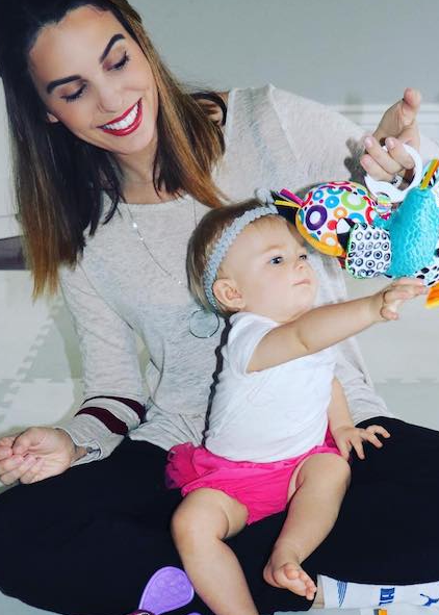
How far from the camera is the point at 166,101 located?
3.85ft

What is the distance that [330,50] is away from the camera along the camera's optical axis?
292cm

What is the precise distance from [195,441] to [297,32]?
1.98 m

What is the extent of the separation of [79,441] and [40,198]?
0.34 metres

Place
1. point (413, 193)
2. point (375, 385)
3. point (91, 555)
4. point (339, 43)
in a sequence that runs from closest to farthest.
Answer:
point (413, 193) → point (91, 555) → point (375, 385) → point (339, 43)

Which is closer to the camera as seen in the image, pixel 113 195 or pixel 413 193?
pixel 413 193

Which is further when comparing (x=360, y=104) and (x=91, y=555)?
(x=360, y=104)

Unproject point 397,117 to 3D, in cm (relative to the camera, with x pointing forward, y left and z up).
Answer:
(101, -20, 21)

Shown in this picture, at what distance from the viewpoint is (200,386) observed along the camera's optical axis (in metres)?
1.26

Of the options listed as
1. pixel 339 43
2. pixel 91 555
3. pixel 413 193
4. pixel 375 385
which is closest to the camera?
pixel 413 193

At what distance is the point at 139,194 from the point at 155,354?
23 centimetres

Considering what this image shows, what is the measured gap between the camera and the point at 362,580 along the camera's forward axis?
111cm

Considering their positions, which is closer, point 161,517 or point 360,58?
point 161,517

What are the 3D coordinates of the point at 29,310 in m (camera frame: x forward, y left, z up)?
(2.30, 0.48, -0.01)

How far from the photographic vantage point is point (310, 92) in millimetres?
2988

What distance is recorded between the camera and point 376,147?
96 cm

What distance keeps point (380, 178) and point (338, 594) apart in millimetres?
546

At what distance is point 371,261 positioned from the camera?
3.10ft

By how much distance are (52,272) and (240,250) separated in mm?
320

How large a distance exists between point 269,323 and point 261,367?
56 millimetres

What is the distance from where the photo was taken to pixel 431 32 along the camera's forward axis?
287cm

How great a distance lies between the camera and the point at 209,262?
3.68ft

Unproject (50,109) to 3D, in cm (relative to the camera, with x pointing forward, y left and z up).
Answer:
(116, 22, 25)
